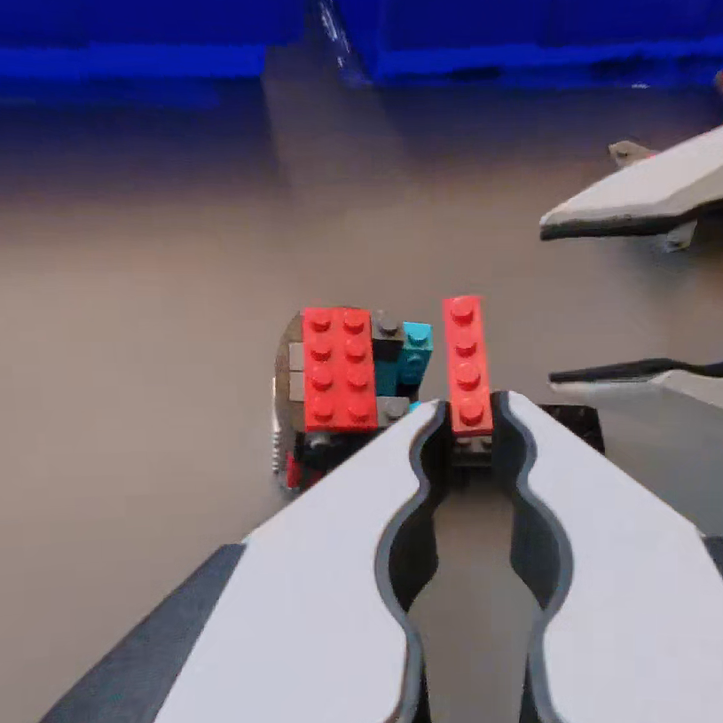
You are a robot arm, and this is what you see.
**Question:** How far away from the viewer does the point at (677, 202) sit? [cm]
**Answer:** 14.4 cm

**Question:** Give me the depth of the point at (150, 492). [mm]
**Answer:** 195 mm

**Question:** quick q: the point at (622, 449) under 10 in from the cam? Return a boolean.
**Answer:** true

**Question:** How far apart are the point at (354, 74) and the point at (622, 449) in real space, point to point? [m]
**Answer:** 0.174 m

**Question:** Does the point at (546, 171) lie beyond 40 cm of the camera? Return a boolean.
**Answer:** false

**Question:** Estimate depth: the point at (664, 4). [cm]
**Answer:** 27.9 cm

